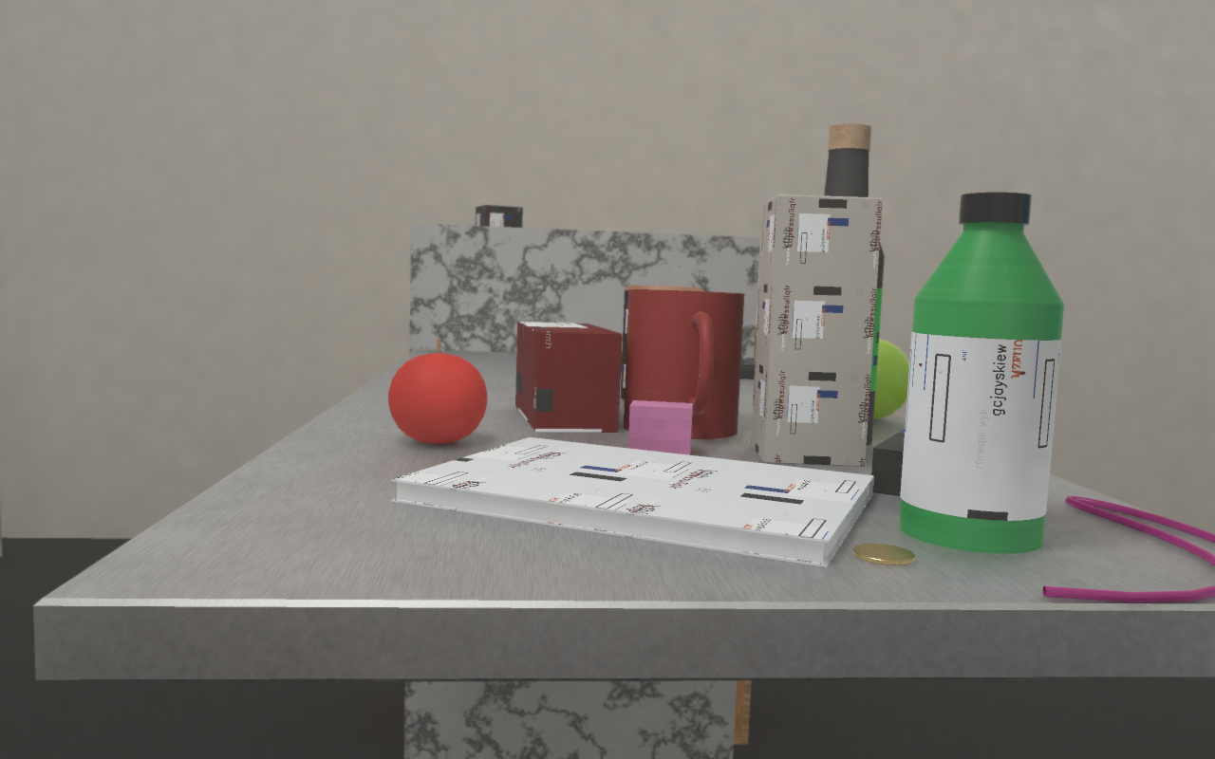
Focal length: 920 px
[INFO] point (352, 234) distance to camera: 3086 mm.
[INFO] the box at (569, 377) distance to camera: 683 mm.
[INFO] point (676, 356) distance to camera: 672 mm.
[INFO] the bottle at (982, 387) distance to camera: 403 mm.
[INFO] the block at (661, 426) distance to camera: 601 mm.
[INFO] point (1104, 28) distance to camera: 3273 mm.
